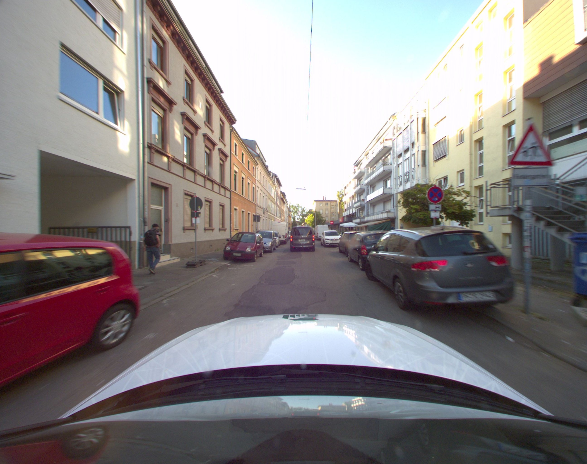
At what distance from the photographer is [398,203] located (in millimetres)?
11713

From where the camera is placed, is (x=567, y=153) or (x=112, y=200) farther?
(x=567, y=153)

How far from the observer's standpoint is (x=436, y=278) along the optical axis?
12.0 ft

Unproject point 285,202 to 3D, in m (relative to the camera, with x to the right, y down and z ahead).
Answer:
(-4.45, -10.18, 79.26)

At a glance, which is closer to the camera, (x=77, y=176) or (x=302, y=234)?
(x=77, y=176)

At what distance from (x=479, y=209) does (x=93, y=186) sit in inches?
767

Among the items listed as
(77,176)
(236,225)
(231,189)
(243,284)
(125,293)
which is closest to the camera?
(125,293)

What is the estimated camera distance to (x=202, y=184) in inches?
535

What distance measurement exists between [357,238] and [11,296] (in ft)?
30.0

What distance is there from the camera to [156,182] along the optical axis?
30.5 ft

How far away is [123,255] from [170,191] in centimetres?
813

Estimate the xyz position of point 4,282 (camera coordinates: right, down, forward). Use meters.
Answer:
(-2.89, 0.50, 2.16)

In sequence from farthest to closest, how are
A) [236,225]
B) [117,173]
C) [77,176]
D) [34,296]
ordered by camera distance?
[236,225] > [77,176] > [117,173] > [34,296]

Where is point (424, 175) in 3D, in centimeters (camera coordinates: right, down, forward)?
(1076, -458, 1865)

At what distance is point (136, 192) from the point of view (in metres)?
8.16

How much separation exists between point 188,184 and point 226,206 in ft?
19.7

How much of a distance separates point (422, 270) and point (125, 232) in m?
9.57

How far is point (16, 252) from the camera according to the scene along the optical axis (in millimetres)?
2101

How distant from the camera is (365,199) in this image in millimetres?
33534

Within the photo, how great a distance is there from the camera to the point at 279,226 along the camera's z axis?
2547 centimetres

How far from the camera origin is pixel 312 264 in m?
10.3

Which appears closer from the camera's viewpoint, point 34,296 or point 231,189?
point 34,296

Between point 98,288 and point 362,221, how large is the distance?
3541cm
